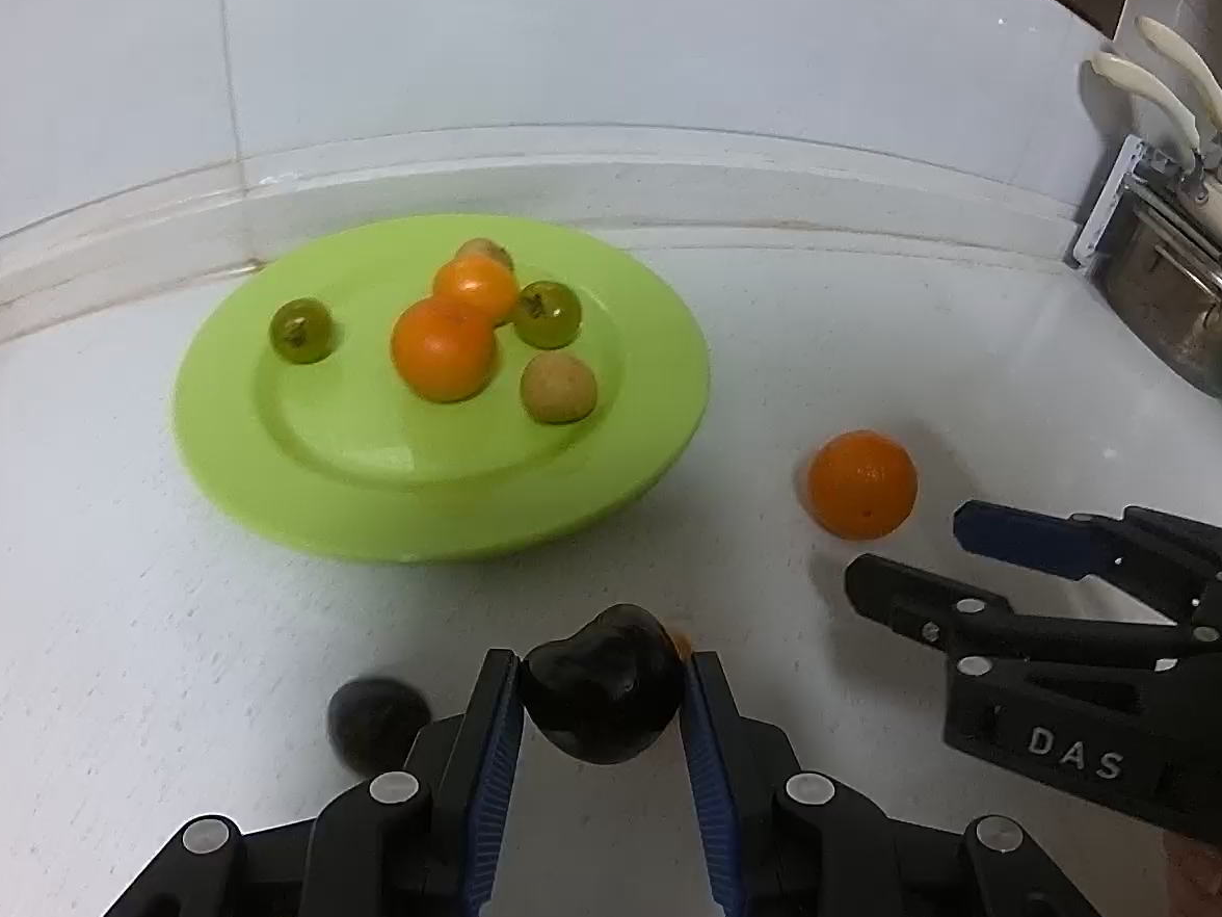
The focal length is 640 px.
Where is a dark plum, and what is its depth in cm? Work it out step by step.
Position in the image: (604, 683)
Edge pixels: (537, 727), (679, 651)
Size in pixels = sqrt((679 - 537)^2 + (727 - 651)^2) = 161 px
Real size ≈ 2.9 cm
Depth = focal length * real size / size in pixels = 640 * 2.9 / 161 = 11.5 cm
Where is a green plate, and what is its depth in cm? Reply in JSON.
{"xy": [443, 509], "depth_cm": 20.1}
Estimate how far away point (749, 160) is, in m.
0.360
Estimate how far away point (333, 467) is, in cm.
21.4
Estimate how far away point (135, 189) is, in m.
0.250
